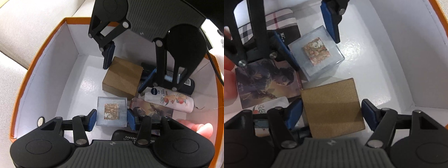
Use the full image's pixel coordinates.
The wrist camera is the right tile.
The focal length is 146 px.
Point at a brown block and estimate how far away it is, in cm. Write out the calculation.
Pixel: (333, 107)
Opposite edges: (306, 116), (359, 103)
Span in pixels = √((359 - 306)² + (116 - 103)²) = 55 px
Real span ≈ 4.8 cm
Distance = focal length × real span / span in pixels = 146 × 4.8 / 55 = 12.7 cm
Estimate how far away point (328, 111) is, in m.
0.12
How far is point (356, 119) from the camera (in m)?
0.12
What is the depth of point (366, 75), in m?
0.23
